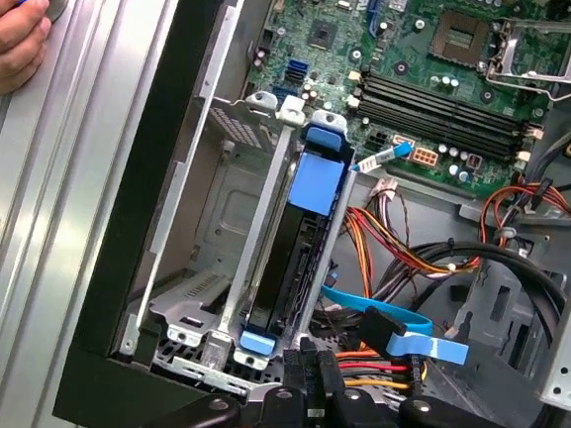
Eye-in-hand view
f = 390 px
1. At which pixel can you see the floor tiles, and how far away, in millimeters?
can't see any floor tiles
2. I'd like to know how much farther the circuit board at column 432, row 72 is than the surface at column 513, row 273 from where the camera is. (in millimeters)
46
